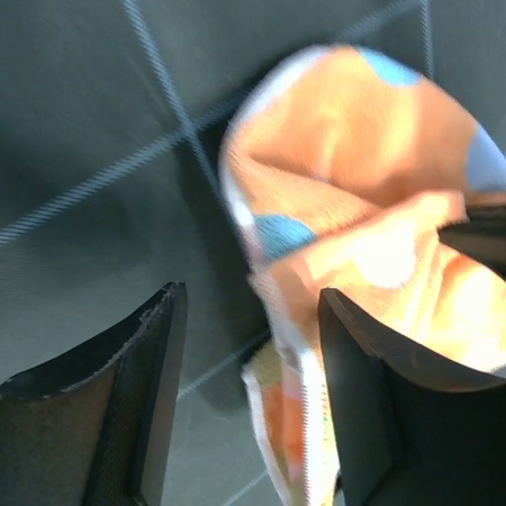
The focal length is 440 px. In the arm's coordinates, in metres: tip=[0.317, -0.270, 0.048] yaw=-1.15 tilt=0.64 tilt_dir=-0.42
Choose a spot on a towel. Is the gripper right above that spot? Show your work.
Towel: pixel (349, 156)
Going straight down, the gripper lands at: (211, 251)
Gap right in the image ≈ 0.055 m
Gap up in the image ≈ 0.033 m
Image right, in the arm's axes = (cos(yaw), sin(yaw)) = (cos(-1.15), sin(-1.15)) = (0.408, -0.913)
Image up, in the arm's axes = (-sin(yaw), cos(yaw)) = (0.913, 0.408)
Move = gap right × image right + gap up × image up = 0.055 × (0.408, -0.913) + 0.033 × (0.913, 0.408) = (0.053, -0.037) m
New position = tip + move = (0.317, -0.270) + (0.053, -0.037) = (0.370, -0.307) m
Length of the move = √(0.053² + (-0.037)²) = 0.065 m
Lined up (within 0.02 m)? 0.065 ≥ 0.02, so no
